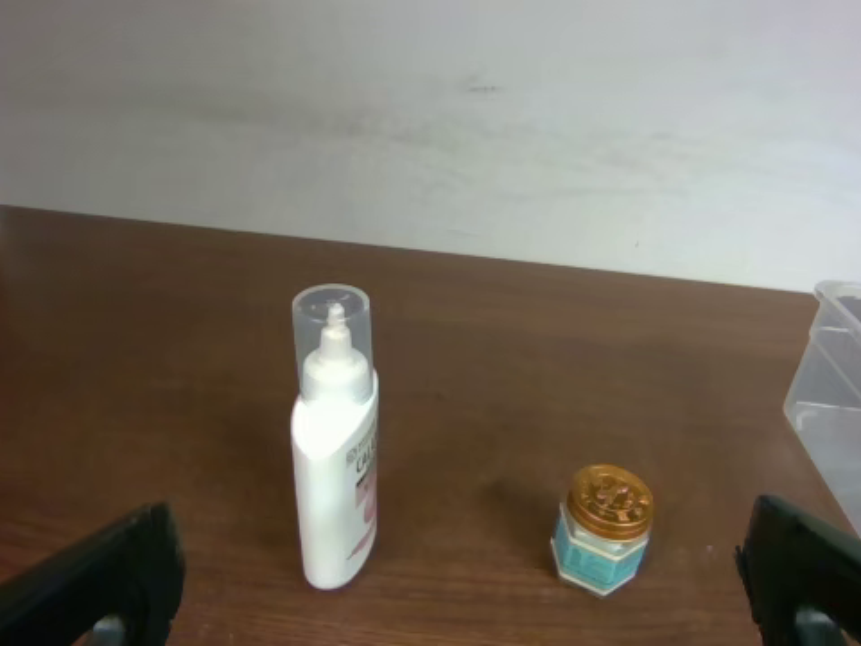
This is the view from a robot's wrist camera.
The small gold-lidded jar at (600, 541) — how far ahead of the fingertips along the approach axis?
123 millimetres.
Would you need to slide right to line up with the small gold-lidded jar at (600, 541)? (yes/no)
Yes.
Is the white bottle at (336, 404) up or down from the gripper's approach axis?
Down.
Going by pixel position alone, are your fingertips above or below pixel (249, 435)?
Below.
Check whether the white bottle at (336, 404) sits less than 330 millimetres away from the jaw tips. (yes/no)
Yes.
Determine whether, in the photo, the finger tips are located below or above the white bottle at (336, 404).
Below.
